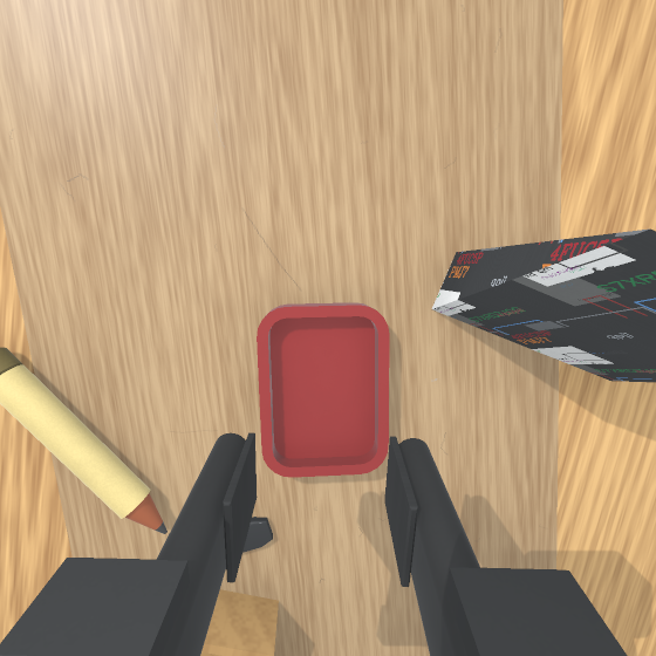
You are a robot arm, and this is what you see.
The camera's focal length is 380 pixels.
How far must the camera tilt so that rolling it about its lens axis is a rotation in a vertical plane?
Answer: about 81°
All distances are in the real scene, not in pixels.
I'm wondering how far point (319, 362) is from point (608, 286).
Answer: about 4.3 inches
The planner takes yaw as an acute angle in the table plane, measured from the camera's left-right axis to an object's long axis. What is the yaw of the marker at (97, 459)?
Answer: about 50°
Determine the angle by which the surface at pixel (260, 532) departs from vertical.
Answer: about 84°
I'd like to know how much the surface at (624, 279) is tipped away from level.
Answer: about 74°
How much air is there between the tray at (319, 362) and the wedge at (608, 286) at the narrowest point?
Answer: about 0.9 inches
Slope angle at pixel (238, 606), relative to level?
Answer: about 90°
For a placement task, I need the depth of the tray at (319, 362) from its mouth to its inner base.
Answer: about 0.3 inches
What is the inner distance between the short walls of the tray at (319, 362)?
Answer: about 2.7 inches
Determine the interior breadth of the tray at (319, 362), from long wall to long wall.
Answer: about 1.9 inches
